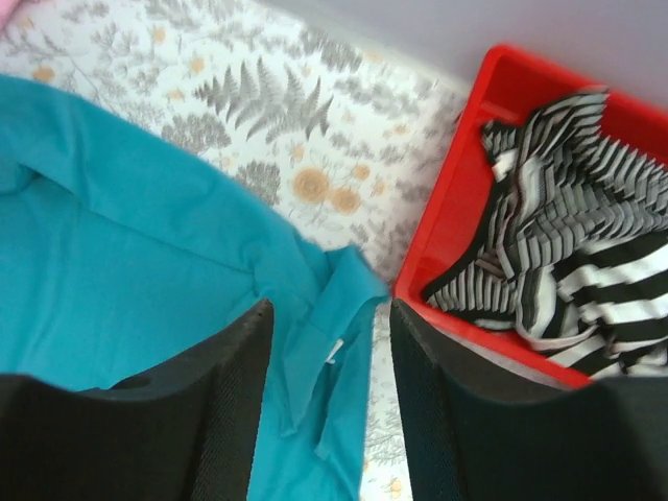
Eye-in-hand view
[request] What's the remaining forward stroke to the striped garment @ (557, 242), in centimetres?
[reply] 16.3cm
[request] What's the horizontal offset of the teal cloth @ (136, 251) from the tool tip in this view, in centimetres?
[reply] 20.4cm left
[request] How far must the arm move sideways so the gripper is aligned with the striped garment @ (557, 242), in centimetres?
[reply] 20.1cm right
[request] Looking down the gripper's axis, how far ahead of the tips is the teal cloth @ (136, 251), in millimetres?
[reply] 192mm
